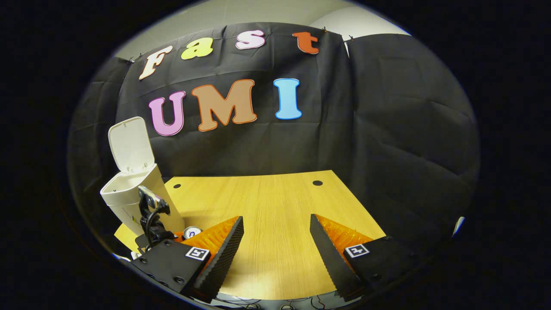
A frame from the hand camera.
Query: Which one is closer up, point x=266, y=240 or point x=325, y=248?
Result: point x=325, y=248
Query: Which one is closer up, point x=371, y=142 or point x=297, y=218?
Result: point x=297, y=218
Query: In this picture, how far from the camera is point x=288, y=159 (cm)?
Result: 85.6
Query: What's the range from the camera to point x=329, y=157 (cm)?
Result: 87.2
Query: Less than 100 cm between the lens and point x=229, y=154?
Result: yes
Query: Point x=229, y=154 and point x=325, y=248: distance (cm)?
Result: 79.4
